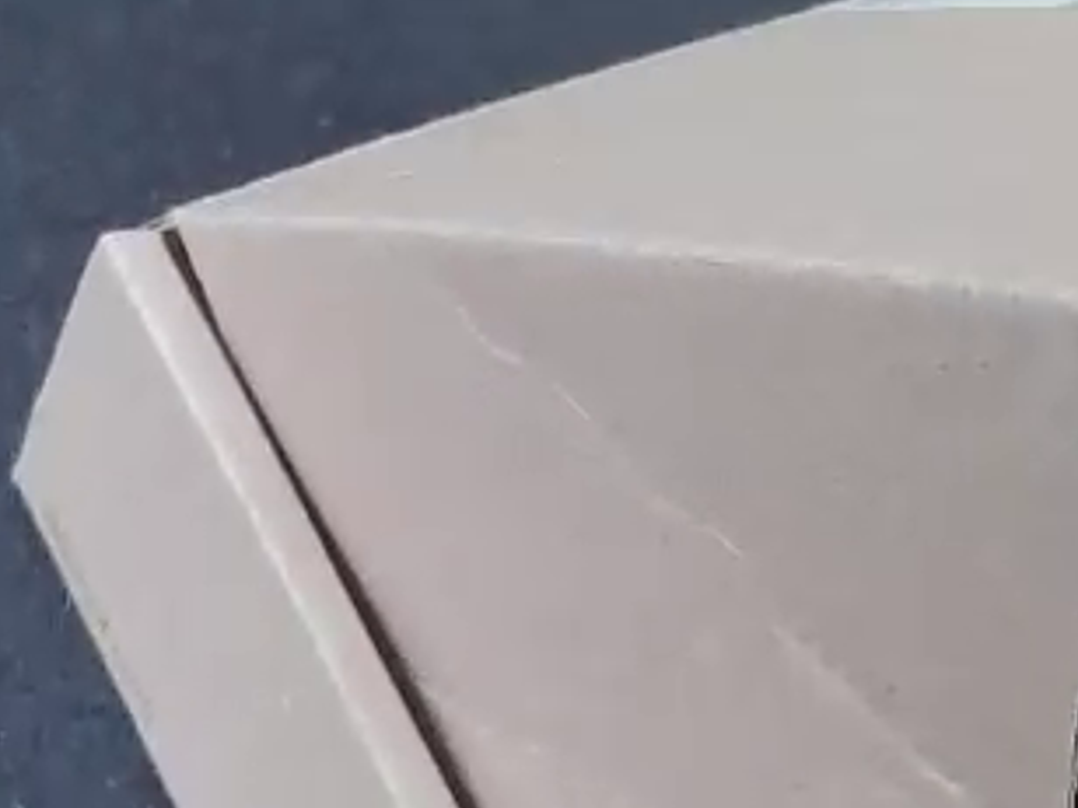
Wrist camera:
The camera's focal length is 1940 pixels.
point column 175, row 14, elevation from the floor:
0 mm.
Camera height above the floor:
270 mm.
